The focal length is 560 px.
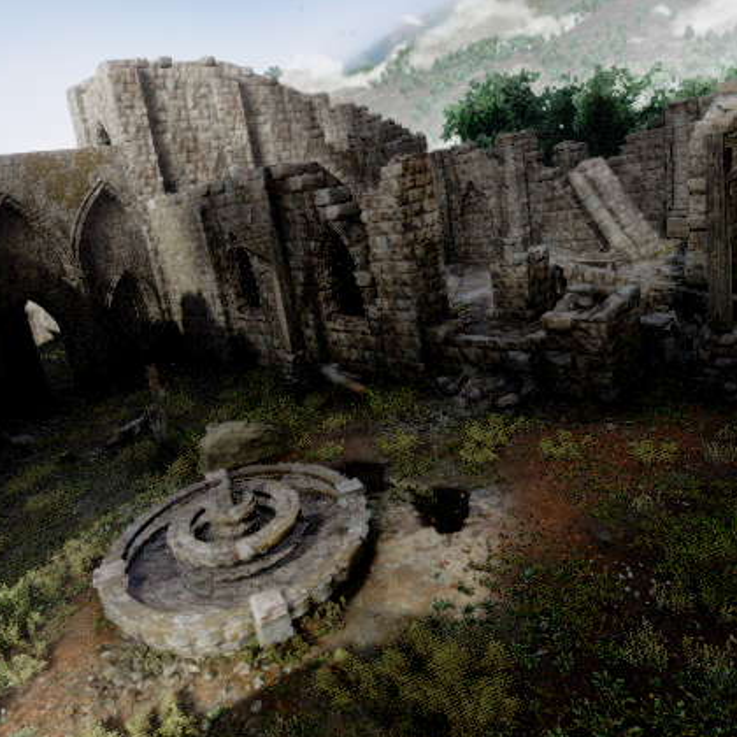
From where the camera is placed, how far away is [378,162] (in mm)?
32213

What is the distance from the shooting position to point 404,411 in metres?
13.2

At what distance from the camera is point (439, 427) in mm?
12094

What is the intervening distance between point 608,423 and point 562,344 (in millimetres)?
1762

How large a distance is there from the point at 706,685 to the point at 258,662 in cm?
462

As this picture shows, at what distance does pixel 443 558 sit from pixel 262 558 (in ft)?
8.46

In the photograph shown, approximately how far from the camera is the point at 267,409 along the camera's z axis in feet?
46.7

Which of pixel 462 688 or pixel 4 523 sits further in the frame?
pixel 4 523

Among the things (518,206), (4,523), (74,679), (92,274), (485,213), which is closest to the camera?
(74,679)

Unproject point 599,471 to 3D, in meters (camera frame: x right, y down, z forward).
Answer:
(3.63, 1.58, 9.52)

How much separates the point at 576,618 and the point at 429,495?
3100 mm

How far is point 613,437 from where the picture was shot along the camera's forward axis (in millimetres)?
10517

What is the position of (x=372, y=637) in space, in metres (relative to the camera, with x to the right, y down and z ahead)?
(0.02, 3.18, 7.04)

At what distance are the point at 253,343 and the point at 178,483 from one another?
384 inches

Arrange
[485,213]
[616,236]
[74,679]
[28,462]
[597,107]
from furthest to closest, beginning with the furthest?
[597,107] > [485,213] > [616,236] > [28,462] > [74,679]

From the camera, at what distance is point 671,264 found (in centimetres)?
2204

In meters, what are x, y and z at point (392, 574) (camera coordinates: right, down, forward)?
(0.28, 2.78, 8.01)

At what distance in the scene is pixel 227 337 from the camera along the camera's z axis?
2181 centimetres

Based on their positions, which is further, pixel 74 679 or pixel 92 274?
pixel 92 274

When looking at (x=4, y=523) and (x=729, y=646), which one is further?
(x=4, y=523)

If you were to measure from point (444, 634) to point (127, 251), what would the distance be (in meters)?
22.0

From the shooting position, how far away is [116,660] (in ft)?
24.0

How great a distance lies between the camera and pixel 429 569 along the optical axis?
8011 mm
